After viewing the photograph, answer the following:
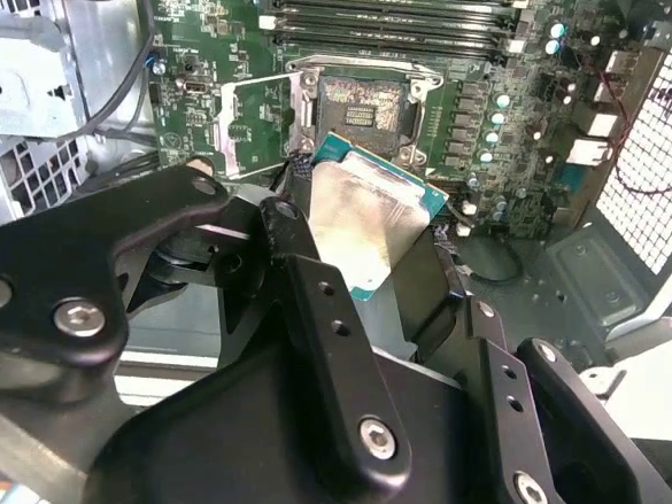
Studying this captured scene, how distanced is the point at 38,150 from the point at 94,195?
258 mm

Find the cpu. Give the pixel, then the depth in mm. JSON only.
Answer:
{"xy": [367, 217], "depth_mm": 147}

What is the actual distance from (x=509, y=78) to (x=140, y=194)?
0.899 feet

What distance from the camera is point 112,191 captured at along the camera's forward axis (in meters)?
0.086

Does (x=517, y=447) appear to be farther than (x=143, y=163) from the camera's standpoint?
No

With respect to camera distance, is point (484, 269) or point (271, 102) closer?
point (271, 102)

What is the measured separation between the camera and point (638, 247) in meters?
0.265

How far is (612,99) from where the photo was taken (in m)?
0.284

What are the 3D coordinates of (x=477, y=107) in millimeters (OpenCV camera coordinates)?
(95, -97, 304)

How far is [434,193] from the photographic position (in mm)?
145

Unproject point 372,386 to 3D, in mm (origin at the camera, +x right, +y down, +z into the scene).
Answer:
(6, 21, 70)

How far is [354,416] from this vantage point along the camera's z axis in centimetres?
6.3

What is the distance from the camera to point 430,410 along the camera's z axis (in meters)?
0.082

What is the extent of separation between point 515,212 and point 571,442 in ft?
0.930

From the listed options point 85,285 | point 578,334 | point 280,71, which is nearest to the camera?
point 85,285

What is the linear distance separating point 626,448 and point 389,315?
20.7 cm

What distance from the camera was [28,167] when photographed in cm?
27.8

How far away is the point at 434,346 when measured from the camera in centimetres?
12.0
